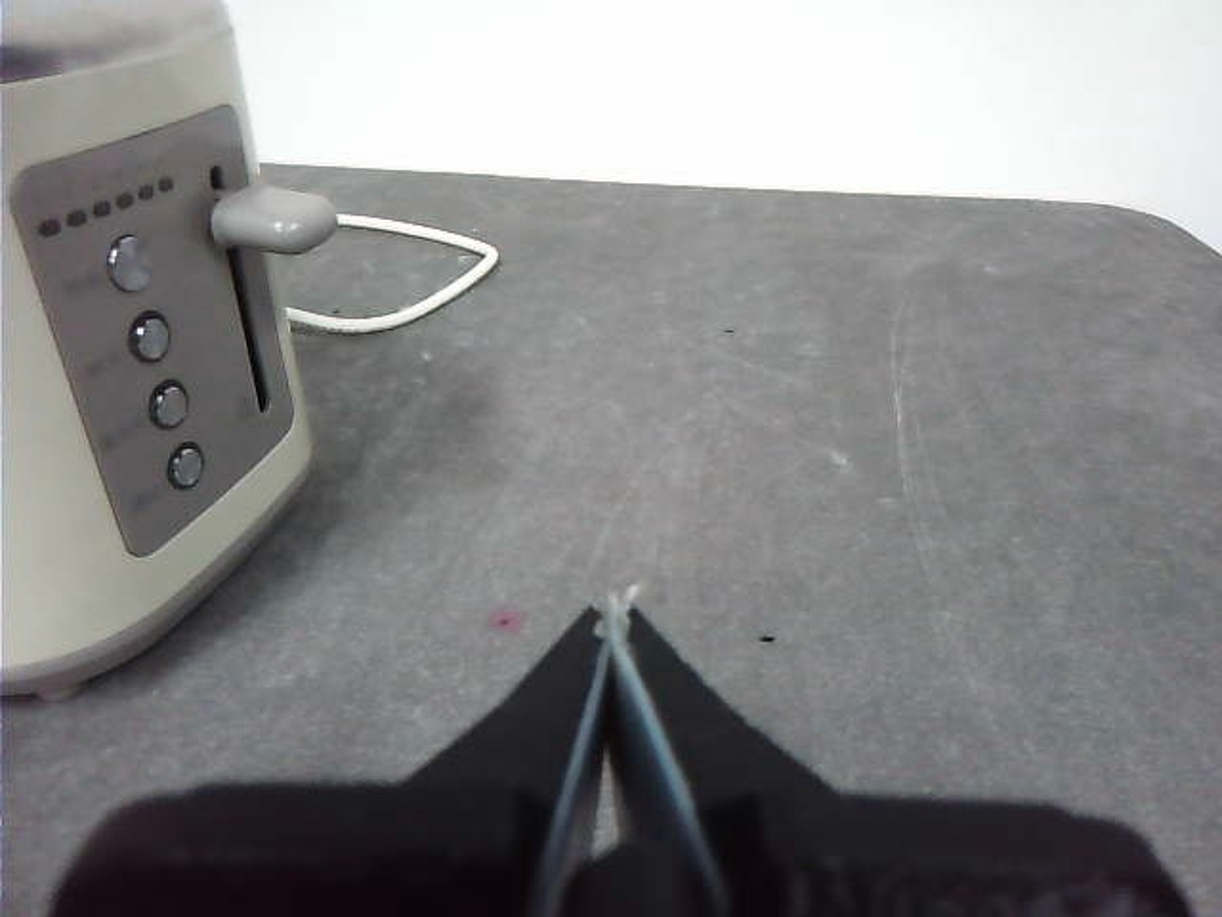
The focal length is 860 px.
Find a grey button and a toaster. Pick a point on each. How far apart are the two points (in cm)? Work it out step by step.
Grey button: at (149, 333), depth ≈ 22.9 cm
Toaster: at (159, 434), depth ≈ 23.9 cm
Offset across the image ≈ 2.7 cm
Depth offset = 23.9 - 22.9 = 1.0 cm
Total distance = √(offset across the image² + depth offset²) = √(2.7² + 1.0²) = 2.9 cm
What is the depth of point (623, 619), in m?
0.123
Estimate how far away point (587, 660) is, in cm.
10.8
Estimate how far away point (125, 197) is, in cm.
21.4
